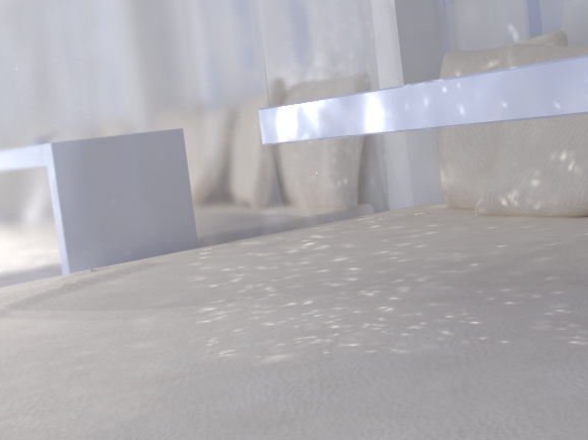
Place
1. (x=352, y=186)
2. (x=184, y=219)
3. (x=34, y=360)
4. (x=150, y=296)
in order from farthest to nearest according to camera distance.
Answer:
(x=352, y=186), (x=184, y=219), (x=150, y=296), (x=34, y=360)

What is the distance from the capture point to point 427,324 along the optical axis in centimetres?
125

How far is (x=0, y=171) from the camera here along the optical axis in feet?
8.01

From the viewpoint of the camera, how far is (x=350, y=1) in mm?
3056

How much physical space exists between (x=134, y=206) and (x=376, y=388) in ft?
5.72

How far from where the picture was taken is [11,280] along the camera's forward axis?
8.05 feet

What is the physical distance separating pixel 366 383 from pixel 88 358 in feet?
1.72

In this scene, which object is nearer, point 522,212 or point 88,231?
point 522,212

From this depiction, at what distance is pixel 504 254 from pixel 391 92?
64 centimetres

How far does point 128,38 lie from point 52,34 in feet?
0.76

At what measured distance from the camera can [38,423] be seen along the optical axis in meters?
1.06

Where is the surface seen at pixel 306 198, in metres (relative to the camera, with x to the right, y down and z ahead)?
(0.04, -0.07, 2.97)

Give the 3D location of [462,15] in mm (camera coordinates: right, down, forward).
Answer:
(588, -714, 3085)

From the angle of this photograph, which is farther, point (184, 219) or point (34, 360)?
point (184, 219)

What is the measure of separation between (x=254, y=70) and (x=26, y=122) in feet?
2.43

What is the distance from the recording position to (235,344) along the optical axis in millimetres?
1288

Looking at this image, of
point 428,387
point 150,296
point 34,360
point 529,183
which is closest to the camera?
point 428,387

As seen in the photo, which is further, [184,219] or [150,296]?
[184,219]

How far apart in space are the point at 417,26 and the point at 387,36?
0.37 ft

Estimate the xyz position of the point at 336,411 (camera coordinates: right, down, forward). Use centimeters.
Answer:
(5, 20, 95)

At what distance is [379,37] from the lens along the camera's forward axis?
317 cm

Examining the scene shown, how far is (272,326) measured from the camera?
1365 millimetres

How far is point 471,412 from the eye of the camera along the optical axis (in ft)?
2.95
